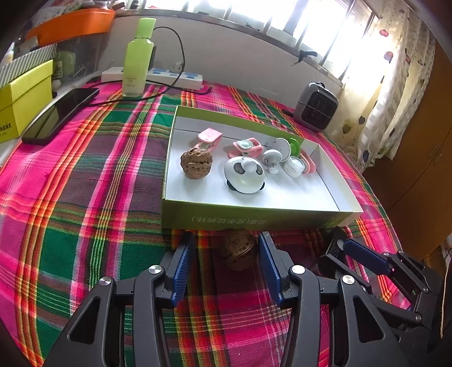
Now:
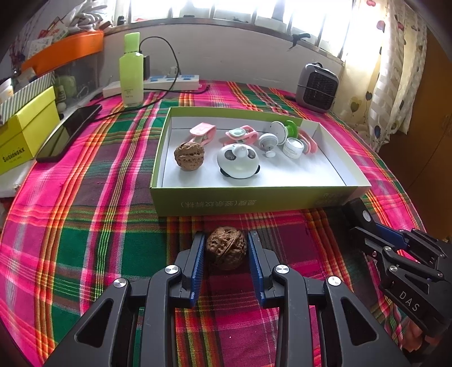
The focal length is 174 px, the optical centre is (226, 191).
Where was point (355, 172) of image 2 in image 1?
[349, 196]
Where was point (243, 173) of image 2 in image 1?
[247, 188]
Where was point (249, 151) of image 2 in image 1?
[257, 166]
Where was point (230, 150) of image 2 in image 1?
[239, 163]
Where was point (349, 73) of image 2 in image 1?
[347, 96]
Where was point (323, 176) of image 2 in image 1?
[319, 198]
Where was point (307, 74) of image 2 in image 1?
[309, 92]
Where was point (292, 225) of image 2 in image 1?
[293, 245]
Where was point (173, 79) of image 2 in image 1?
[176, 75]
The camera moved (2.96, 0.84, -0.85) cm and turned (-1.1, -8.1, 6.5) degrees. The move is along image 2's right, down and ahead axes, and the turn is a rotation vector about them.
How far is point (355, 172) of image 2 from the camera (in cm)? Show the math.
Same point in image 1: (349, 196)
Lens distortion: too large to triangulate
Depth ~ 18.7 cm
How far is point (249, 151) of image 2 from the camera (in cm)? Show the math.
Same point in image 1: (257, 166)
Lens distortion: small
Corrected for the turn = (257, 166) rotated by (1.1, 8.1, -6.5) degrees = (280, 157)
Shift in x = 280 - 249 = 31 px
Pixels from centre = 280 - 226 = 54 px
Depth = (focal length * move right - pixels from centre * move ahead) / shift = (174 * 2.96 - 54 * (-0.85)) / 31 = (515.04 - (-45.9)) / 31 = 560.94 / 31 = 18.1 cm
